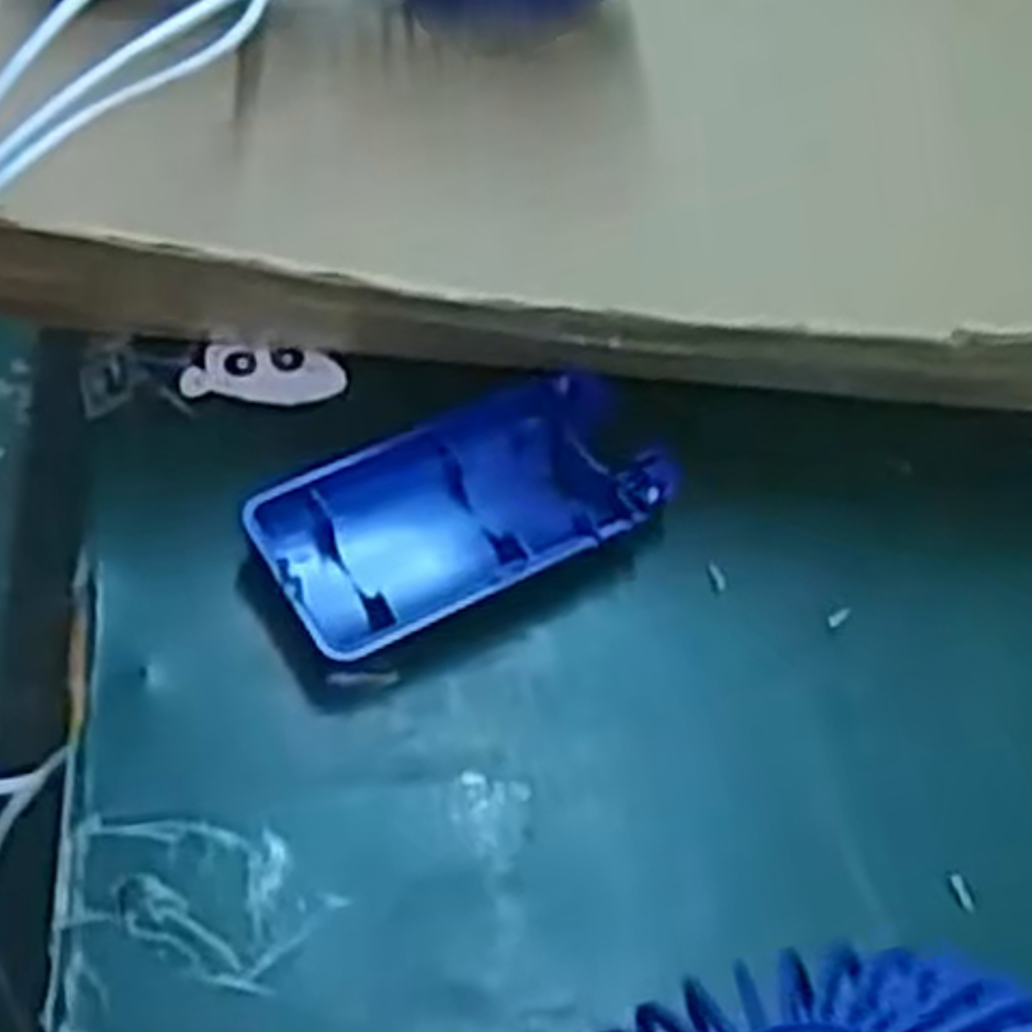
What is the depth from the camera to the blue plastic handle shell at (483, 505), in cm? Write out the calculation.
Opposite edges: (296, 625), (660, 451)
Physical span parallel to the image plane ≈ 9.2 cm
Apparent span = √((660 − 296)² + (625 − 451)²) = 403 px
Focal length ≈ 1590 px
Depth = focal length × physical span / apparent span = 1590 × 9.2 / 403 = 36.3 cm
